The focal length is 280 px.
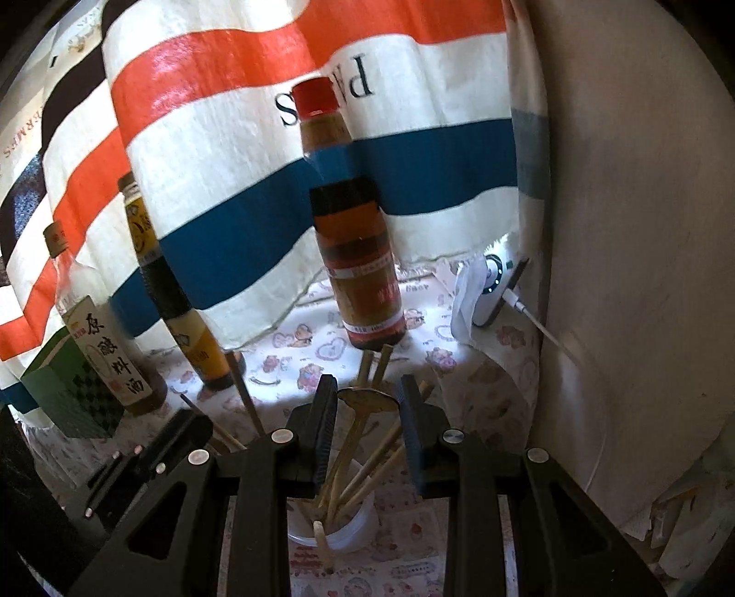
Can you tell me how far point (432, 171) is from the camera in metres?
0.186

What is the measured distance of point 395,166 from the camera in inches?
7.38

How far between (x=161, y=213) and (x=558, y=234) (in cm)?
29.9

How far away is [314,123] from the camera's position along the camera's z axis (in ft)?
0.614

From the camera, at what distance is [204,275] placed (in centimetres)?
17.9

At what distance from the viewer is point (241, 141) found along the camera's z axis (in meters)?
0.161

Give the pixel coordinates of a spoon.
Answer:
[368,402]

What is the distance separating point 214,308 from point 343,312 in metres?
0.122

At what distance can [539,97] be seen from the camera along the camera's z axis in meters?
0.123

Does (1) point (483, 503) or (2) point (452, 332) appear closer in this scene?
(1) point (483, 503)

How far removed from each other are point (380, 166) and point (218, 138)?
0.121 metres

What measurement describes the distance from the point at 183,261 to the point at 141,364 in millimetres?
185

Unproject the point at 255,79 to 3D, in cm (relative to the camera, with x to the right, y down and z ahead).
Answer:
(-8.9, -18.5, 15.6)

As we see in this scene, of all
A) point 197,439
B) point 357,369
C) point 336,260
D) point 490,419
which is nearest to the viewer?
point 197,439

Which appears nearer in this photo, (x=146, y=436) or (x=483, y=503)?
(x=483, y=503)

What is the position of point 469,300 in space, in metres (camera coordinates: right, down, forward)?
(0.098, -0.009, 0.259)

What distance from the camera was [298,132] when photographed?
0.674ft

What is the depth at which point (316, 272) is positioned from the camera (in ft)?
0.856
